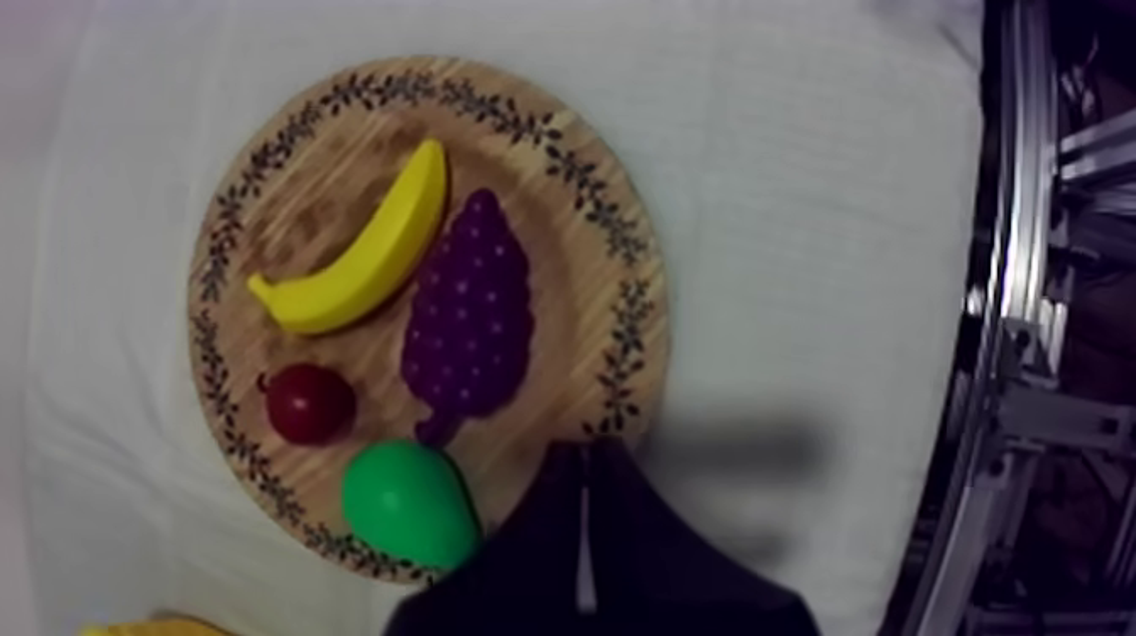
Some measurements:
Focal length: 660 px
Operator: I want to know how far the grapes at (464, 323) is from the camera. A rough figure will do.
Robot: 33 cm
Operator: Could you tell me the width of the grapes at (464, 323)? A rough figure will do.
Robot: 7 cm
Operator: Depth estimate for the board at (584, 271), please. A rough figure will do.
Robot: 36 cm
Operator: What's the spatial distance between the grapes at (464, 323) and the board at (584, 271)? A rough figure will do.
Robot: 8 cm
